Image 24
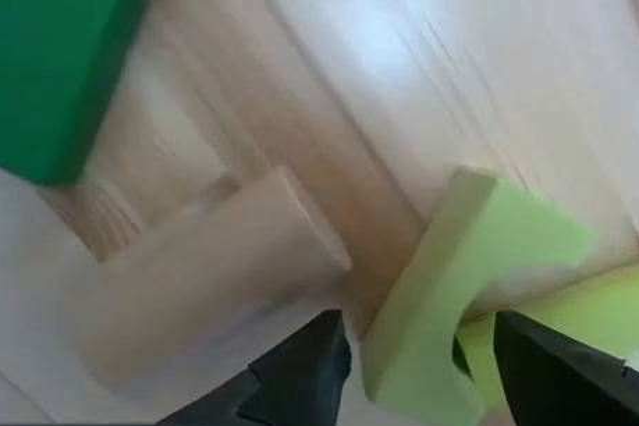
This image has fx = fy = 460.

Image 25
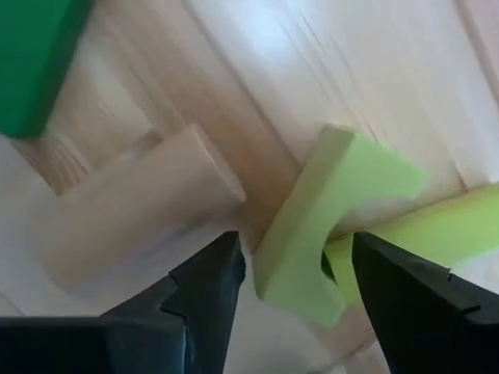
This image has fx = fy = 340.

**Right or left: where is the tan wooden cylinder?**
left

